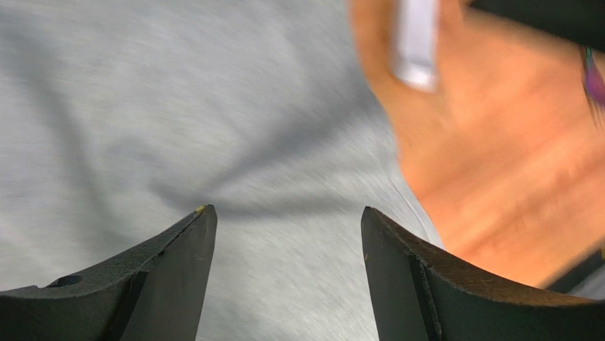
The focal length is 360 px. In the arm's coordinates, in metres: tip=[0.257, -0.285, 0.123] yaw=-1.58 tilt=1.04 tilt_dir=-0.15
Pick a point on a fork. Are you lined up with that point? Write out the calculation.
Fork: pixel (598, 95)
Where the gripper would land if lowered straight down: (252, 220)
Offset right in the picture ~ 0.342 m
Offset up in the picture ~ 0.127 m
Picture right, in the arm's axes = (cos(yaw), sin(yaw)) = (cos(-1.58), sin(-1.58)) = (-0.009, -1.000)
Picture up, in the arm's axes = (-sin(yaw), cos(yaw)) = (1.000, -0.009)
Move = offset right * picture right + offset up * picture up = 0.342 * (-0.009, -1.000) + 0.127 * (1.000, -0.009) = (0.124, -0.343) m
Goal = tip + move = (0.257, -0.285) + (0.124, -0.343) = (0.381, -0.628) m
Length of the move = sqrt(0.124**2 + (-0.343)**2) = 0.365 m
Lined up (within 0.02 m)? 0.365 >= 0.02, so no
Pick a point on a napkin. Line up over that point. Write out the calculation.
Napkin: pixel (99, 95)
Where the gripper would land if lowered straight down: (252, 220)
Offset right in the picture ~ -0.108 m
Offset up in the picture ~ 0.083 m
Picture right, in the arm's axes = (cos(yaw), sin(yaw)) = (cos(-1.58), sin(-1.58)) = (-0.009, -1.000)
Picture up, in the arm's axes = (-sin(yaw), cos(yaw)) = (1.000, -0.009)
Move = offset right * picture right + offset up * picture up = -0.108 * (-0.009, -1.000) + 0.083 * (1.000, -0.009) = (0.084, 0.107) m
Goal = tip + move = (0.257, -0.285) + (0.084, 0.107) = (0.341, -0.178) m
Length of the move = sqrt(0.084**2 + 0.107**2) = 0.136 m
Lined up already (within 0.02 m)? 0.136 >= 0.02, so no
